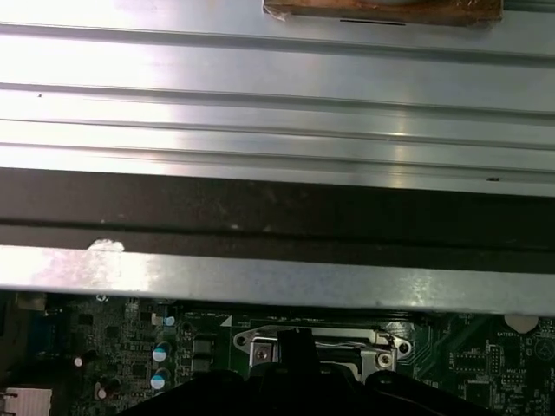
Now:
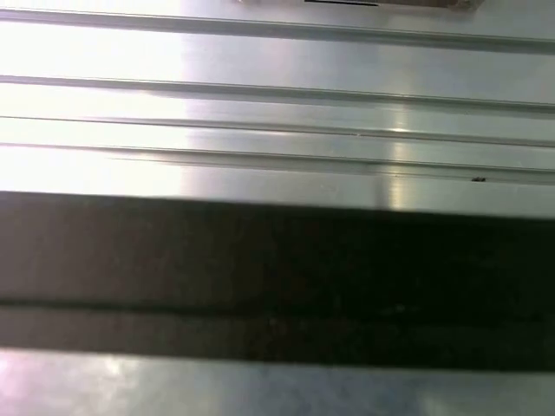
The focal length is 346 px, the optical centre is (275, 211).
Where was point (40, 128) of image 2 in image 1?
[106, 133]
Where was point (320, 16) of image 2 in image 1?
[354, 35]
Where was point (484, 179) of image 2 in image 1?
[498, 179]
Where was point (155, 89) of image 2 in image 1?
[208, 99]
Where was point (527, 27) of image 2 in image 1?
[537, 44]
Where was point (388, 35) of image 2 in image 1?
[413, 51]
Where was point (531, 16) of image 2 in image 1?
[540, 35]
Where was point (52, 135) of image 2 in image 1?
[116, 140]
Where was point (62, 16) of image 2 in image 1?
[126, 34]
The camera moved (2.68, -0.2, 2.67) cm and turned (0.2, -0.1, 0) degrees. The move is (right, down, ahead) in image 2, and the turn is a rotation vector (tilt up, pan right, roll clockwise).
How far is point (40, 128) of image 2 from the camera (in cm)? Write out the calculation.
Match in image 1: (106, 133)
Lens distortion: small
Without the rotation = (106, 133) rotated by (-0.2, 0.1, 0) degrees = (107, 134)
Disparity in x = 107 - 40 = 67 px
Pixels from centre = 107 - 275 = -168 px
Depth = (focal length · move right - pixels from centre · move ahead) / disparity = (346 · 2.68 - (-168) · 2.67) / 67 = (927.28 - (-448.56)) / 67 = 1375.84 / 67 = 20.5 cm
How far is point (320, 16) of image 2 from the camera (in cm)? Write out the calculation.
Match in image 1: (354, 35)
Lens distortion: small
Without the rotation = (354, 35) rotated by (-0.2, 0.1, 0) degrees = (354, 36)
Disparity in x = 354 - 320 = 34 px
Pixels from centre = 354 - 275 = 79 px
Depth = (focal length · move right - pixels from centre · move ahead) / disparity = (346 · 2.68 - 79 · 2.67) / 34 = (927.28 - 210.93) / 34 = 716.35 / 34 = 21.1 cm
